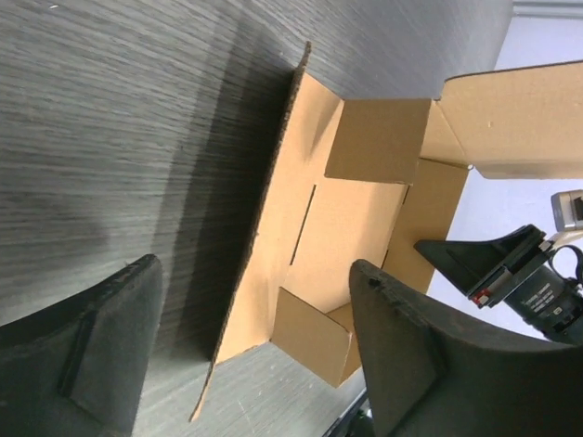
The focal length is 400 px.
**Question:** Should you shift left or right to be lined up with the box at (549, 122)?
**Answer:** To reach the box at (549, 122), the hand has to go right.

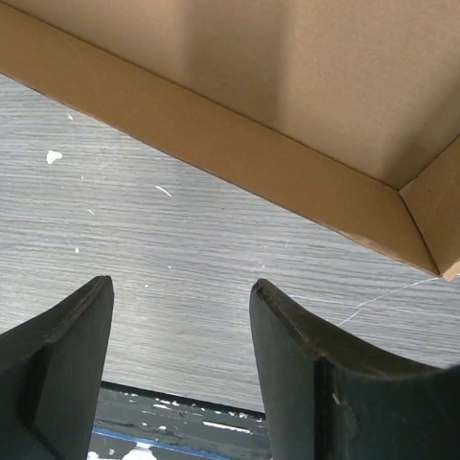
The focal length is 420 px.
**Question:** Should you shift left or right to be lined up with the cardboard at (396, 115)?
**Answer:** To reach the cardboard at (396, 115), the hand has to go right.

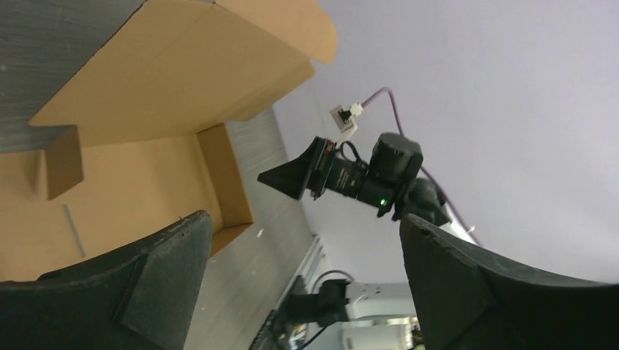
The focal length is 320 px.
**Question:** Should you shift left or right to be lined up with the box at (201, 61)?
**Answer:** To reach the box at (201, 61), the hand has to go left.

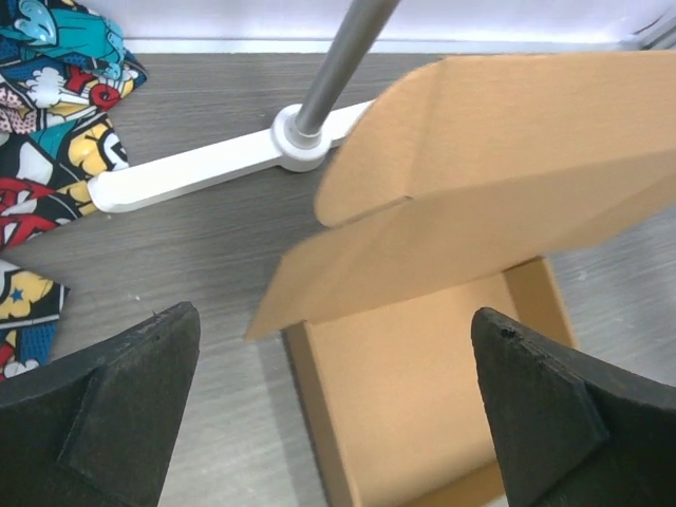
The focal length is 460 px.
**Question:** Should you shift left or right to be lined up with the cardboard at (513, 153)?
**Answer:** To reach the cardboard at (513, 153), the hand has to go right.

